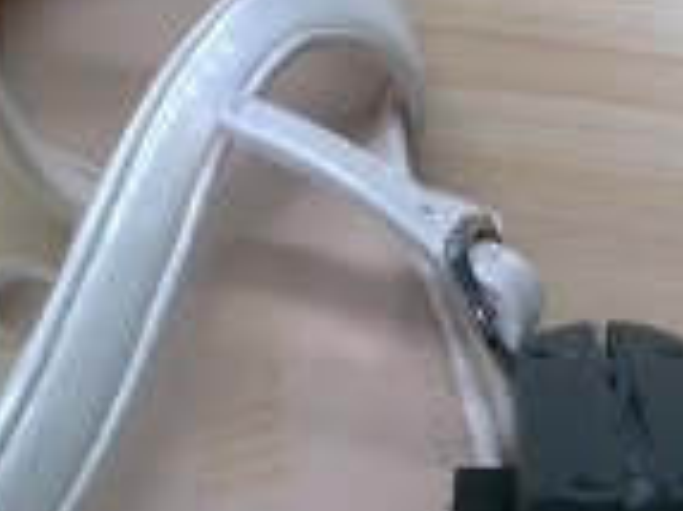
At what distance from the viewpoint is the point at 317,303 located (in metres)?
0.18

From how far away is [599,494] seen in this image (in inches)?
3.08

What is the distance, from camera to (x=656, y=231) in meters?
0.18

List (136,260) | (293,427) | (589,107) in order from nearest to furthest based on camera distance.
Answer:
(136,260) → (293,427) → (589,107)

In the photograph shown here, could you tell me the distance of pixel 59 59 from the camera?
0.20 meters

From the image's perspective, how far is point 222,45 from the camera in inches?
5.54

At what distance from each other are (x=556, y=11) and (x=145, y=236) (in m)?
0.11

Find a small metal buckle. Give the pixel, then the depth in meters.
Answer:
[480, 274], 0.137 meters

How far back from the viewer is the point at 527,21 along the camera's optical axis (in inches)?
8.29

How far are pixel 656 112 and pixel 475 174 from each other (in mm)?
36

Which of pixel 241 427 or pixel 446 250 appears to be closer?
pixel 446 250

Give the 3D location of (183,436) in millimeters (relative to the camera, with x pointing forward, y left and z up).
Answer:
(178, 26, -31)

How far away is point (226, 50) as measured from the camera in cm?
14.1

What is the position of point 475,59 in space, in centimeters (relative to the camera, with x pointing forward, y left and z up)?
(20.8, -2.7, 3.9)

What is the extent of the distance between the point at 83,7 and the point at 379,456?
10.1cm

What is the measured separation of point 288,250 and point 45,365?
7.2 cm

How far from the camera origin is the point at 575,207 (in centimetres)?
18.5

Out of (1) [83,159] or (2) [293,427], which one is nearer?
(2) [293,427]
